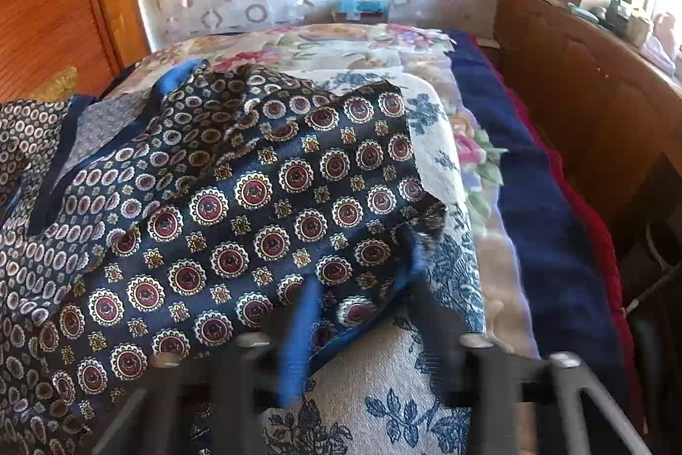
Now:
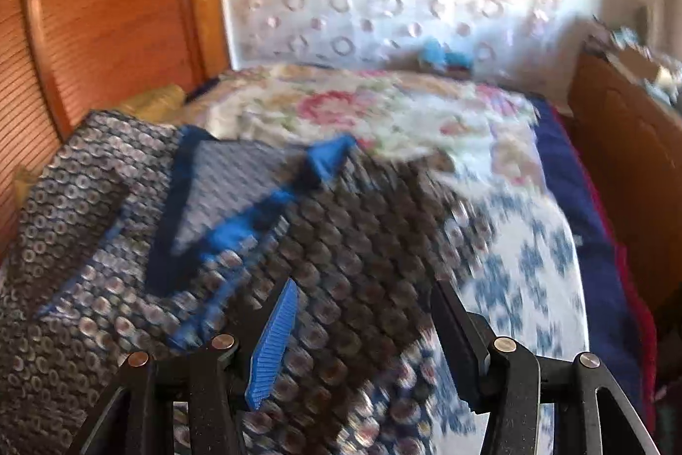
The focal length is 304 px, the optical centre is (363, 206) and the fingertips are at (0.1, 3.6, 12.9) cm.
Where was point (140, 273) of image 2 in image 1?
[27, 221]
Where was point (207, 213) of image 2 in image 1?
[79, 156]
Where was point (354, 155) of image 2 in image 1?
[196, 69]
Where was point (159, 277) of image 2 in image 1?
[40, 218]
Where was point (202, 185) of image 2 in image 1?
[81, 138]
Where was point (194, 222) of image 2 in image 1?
[69, 167]
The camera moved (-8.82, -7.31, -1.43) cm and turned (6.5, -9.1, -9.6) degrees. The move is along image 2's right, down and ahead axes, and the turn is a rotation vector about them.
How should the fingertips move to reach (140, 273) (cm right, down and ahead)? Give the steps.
Match in image 1: (27, 221)
Lens distortion: too large to triangulate
Depth ≈ 20.4 cm
Right of the camera ≈ -19.0 cm
Down from the camera ≈ 5.8 cm
Offset = (right, down, depth) - fingertips = (-19.0, 5.8, 20.4) - (0.1, 3.6, 12.9) = (-19.1, 2.2, 7.5) cm
If I closed now, would that point be between the fingertips? no
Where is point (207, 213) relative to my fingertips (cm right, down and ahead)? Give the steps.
Match in image 1: (79, 156)
Lens distortion: too large to triangulate
Depth ≈ 25.7 cm
Right of the camera ≈ -14.5 cm
Down from the camera ≈ 0.7 cm
Offset = (right, down, depth) - fingertips = (-14.5, 0.7, 25.7) - (0.1, 3.6, 12.9) = (-14.6, -2.9, 12.8) cm
If I closed now, would that point be between the fingertips? no
